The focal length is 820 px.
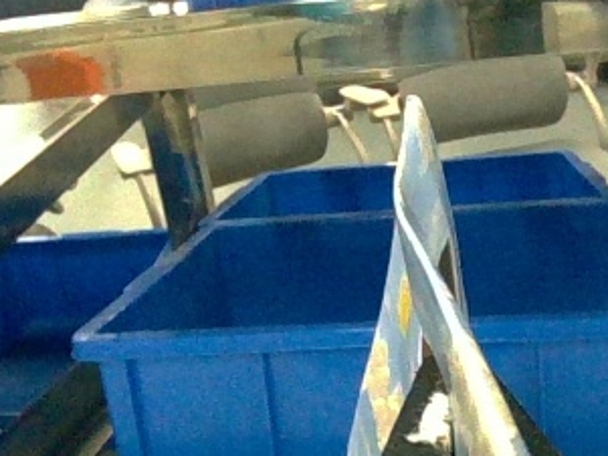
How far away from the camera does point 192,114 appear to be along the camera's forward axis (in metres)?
1.18

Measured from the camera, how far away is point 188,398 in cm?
58.9

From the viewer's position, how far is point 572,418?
1.791 ft

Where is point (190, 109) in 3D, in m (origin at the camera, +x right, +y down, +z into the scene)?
(-0.157, -0.168, 1.174)

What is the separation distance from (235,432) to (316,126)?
127.5 centimetres

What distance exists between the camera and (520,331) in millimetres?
524

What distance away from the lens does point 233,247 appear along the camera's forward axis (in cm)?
89.8

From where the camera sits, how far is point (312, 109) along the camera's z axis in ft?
5.96

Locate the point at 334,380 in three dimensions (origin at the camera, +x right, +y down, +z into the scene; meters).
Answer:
(0.022, 0.106, 0.569)

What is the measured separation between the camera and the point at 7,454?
0.72 m

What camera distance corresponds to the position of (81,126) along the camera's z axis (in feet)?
3.16

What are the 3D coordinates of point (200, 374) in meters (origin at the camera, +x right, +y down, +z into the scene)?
(-0.070, 0.102, 0.581)

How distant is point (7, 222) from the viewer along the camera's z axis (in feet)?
2.64
